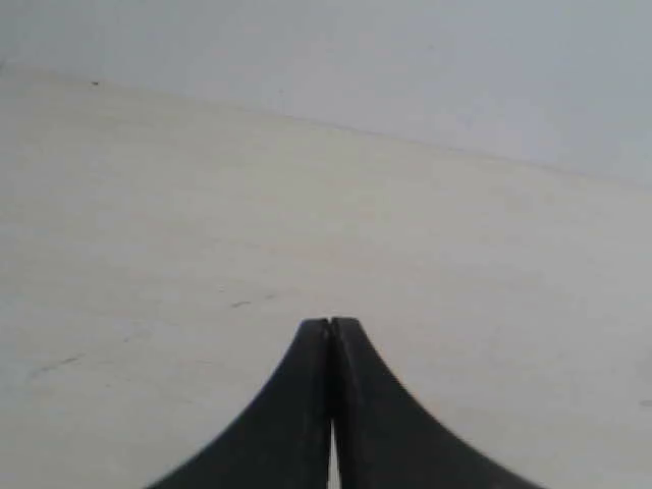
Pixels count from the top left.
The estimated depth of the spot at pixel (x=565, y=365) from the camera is 39 cm.
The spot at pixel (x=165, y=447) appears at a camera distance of 27 cm.
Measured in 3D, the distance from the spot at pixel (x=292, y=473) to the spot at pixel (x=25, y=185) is 45 cm.
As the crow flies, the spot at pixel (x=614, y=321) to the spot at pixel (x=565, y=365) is 9 cm.
